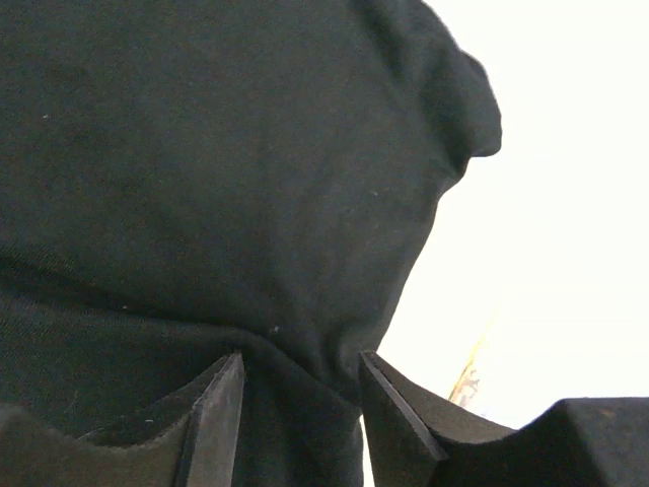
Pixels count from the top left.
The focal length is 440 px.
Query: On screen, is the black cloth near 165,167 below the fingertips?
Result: no
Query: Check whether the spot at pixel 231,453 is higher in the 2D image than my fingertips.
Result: no
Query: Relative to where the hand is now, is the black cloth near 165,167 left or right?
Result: left
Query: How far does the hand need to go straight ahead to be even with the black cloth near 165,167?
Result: around 3.4 cm
